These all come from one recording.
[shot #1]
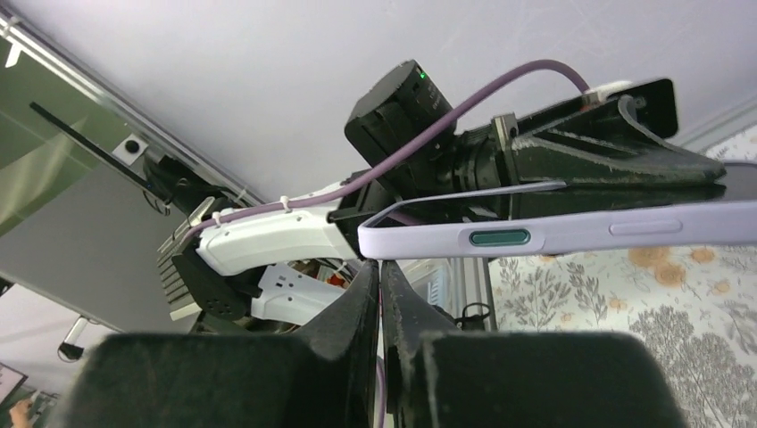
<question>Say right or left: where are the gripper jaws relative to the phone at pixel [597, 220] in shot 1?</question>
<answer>left</answer>
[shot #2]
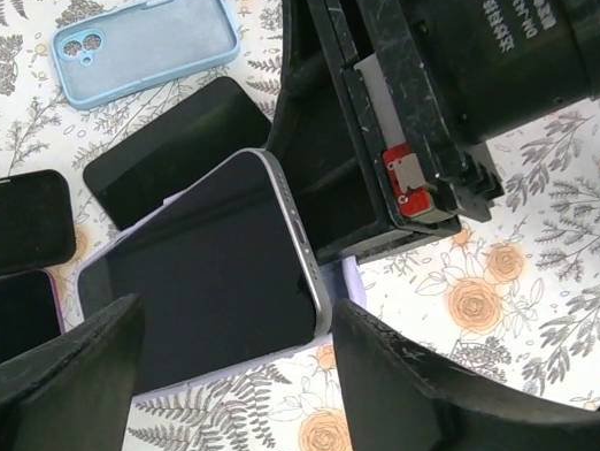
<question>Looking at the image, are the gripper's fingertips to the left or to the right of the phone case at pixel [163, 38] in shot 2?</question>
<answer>right</answer>
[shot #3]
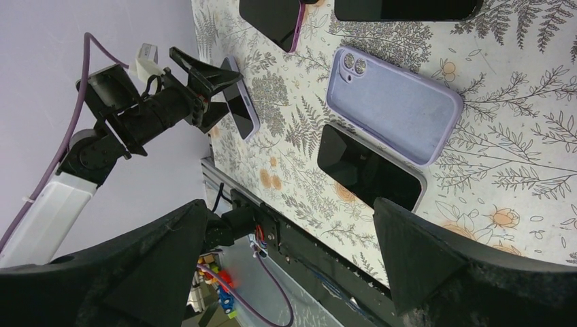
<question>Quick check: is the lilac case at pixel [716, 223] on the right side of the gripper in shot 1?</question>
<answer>yes</answer>
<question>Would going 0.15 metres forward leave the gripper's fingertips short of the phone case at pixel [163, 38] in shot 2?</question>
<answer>yes</answer>
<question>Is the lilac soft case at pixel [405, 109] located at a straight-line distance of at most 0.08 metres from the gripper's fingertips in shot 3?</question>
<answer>no</answer>
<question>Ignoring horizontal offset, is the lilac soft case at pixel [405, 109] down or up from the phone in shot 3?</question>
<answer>up</answer>
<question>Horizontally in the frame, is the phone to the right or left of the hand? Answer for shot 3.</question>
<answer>right</answer>
